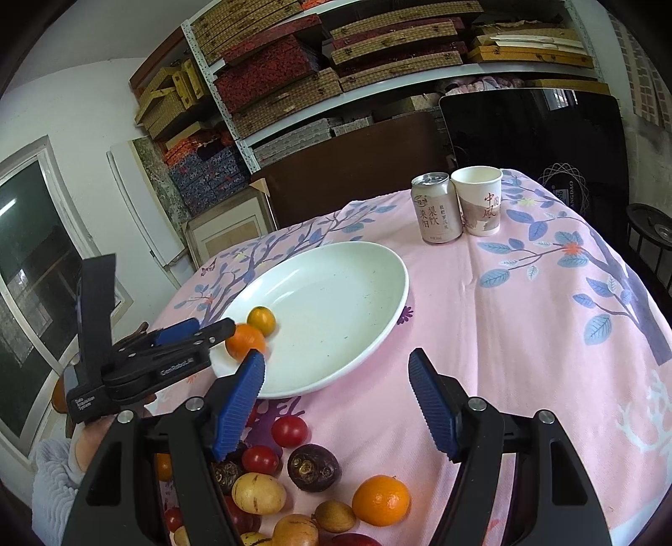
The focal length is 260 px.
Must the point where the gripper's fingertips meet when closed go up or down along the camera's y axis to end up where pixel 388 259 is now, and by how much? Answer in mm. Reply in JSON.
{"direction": "up", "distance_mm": 70}

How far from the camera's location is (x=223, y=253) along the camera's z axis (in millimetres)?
686

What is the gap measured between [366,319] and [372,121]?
3.527 feet

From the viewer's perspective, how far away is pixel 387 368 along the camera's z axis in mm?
226

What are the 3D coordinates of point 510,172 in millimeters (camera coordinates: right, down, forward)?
(368, -244, 423)

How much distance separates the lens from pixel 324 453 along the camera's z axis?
0.538 feet

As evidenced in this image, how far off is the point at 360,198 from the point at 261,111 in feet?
2.02

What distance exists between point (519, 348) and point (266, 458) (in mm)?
226

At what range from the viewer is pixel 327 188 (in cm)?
110.6

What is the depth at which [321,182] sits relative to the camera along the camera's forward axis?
1.10 m

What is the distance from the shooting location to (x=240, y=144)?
1076 mm

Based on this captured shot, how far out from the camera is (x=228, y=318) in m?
0.23

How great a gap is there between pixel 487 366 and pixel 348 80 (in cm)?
112.3

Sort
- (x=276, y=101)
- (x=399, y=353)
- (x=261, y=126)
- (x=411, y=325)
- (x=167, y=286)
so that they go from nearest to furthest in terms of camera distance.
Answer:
1. (x=399, y=353)
2. (x=411, y=325)
3. (x=276, y=101)
4. (x=261, y=126)
5. (x=167, y=286)

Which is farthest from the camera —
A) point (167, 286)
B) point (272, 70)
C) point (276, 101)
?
point (167, 286)

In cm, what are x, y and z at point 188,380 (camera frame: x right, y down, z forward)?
(-21.5, 13.5, 31.2)

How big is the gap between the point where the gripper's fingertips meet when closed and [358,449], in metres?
0.10

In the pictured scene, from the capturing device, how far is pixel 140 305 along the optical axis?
112.0cm

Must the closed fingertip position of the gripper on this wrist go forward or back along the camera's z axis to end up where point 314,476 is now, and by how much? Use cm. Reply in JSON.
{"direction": "forward", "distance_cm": 2.0}

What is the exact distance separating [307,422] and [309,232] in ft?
1.33

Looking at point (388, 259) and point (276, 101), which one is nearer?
point (388, 259)

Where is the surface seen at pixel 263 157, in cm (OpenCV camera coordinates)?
(-37.1, -64.2, 113.9)

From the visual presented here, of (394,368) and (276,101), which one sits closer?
(394,368)

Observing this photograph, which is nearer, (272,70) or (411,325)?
(411,325)

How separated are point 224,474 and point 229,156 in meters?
1.43

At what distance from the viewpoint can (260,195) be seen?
3.776 ft

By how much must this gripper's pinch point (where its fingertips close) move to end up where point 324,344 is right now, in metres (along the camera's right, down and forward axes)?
(-0.015, 0.025, 0.143)
